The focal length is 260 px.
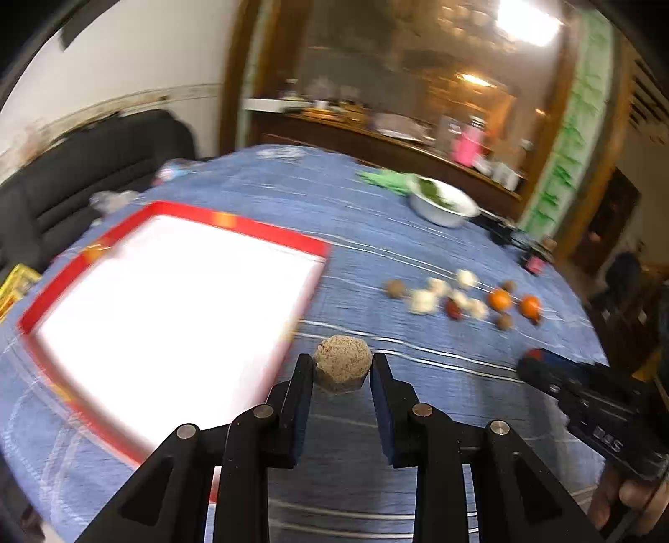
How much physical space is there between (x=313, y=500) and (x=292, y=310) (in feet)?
0.528

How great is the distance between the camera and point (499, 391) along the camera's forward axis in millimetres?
212

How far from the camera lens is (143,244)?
0.250 m

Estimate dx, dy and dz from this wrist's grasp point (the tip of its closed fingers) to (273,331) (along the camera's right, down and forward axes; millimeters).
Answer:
(-53, -5, 81)

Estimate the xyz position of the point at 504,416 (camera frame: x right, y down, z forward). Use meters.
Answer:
(0.162, 0.115, 0.190)

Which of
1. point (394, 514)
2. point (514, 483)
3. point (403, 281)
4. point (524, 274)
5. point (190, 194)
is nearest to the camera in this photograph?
point (514, 483)

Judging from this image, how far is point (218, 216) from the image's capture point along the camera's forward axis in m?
0.283

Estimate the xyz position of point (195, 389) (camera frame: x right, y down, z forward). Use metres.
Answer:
(-0.102, 0.067, 0.158)

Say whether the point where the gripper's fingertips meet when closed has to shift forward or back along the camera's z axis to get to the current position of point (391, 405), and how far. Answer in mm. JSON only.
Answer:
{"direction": "back", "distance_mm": 44}

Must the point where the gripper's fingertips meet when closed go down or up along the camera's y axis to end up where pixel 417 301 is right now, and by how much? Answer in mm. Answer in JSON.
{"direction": "up", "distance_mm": 30}

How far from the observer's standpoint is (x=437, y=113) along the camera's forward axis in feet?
2.534

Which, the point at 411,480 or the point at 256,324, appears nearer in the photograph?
the point at 411,480

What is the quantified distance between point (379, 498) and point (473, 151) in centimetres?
92.5

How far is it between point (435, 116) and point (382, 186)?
23.53 inches

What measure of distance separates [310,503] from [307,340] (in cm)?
13.1

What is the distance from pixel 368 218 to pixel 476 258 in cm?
19.5

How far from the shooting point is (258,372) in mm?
182

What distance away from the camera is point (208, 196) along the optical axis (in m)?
0.351

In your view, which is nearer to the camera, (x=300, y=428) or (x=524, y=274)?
(x=300, y=428)

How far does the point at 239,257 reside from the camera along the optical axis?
0.270 meters

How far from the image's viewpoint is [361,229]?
0.367m

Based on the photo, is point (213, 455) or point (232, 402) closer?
point (213, 455)

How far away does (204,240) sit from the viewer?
0.914 ft

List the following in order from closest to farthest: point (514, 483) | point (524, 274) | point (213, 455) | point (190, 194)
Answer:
point (514, 483)
point (213, 455)
point (190, 194)
point (524, 274)

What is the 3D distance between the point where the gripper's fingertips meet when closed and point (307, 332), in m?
0.094

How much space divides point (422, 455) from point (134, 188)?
122.6cm

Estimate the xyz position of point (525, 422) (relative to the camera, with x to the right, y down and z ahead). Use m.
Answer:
(0.191, 0.127, 0.185)
